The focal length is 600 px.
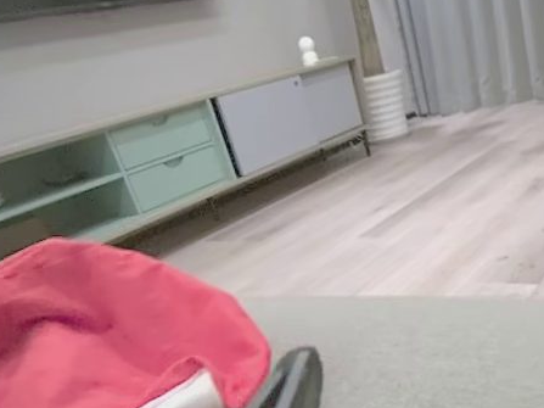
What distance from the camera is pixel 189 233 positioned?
2.610 metres

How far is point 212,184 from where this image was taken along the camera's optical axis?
248.7cm

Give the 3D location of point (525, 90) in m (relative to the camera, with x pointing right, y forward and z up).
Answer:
(1.499, 3.544, 0.705)

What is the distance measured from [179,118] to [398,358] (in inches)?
83.50

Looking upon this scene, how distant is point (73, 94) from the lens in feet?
8.173

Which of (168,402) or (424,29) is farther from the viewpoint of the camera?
(424,29)

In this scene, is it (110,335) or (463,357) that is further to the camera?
(110,335)

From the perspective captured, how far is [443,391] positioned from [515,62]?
3626 millimetres

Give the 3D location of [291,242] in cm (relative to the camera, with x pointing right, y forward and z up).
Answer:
(6.4, 205.4, -12.8)

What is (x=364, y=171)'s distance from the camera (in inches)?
111.65

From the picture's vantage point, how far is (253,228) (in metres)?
2.401

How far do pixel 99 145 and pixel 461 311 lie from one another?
1.980 metres

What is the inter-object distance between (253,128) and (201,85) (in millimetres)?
418

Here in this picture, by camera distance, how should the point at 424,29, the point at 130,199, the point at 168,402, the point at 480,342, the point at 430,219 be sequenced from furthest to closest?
1. the point at 424,29
2. the point at 130,199
3. the point at 430,219
4. the point at 480,342
5. the point at 168,402

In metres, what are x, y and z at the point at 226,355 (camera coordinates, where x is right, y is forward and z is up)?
(-0.027, 0.361, -0.088)

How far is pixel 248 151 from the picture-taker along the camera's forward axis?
258.1cm

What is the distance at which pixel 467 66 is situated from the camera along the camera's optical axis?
374.8 centimetres

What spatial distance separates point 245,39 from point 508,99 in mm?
1611

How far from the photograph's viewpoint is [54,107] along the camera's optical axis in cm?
243.4

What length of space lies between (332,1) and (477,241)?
234.9cm

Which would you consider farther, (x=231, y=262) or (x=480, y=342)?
(x=231, y=262)

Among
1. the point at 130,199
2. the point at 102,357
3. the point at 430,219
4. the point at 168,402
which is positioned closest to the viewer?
the point at 168,402

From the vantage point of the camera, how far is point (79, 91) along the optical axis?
2513 millimetres
